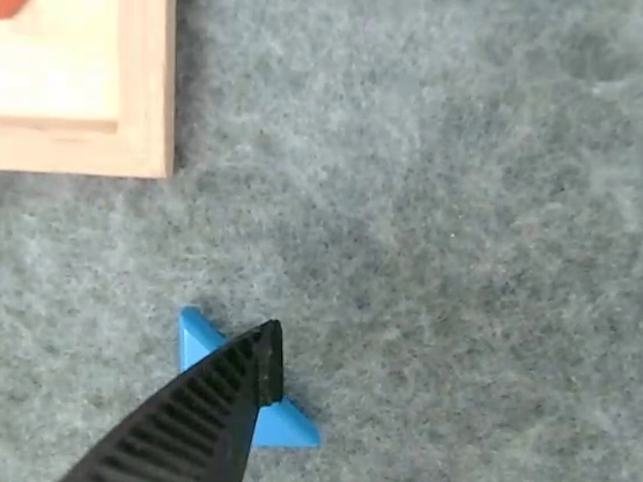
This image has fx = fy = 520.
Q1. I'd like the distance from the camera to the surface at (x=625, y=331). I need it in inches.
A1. 5.8in.

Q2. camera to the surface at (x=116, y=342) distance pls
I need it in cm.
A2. 13.9cm.

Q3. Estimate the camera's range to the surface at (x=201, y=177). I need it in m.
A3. 0.133m.

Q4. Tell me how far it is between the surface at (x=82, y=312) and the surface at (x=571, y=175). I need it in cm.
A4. 13.3cm.

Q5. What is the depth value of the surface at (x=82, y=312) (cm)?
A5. 13.7cm.

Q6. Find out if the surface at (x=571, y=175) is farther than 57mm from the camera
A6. Yes.

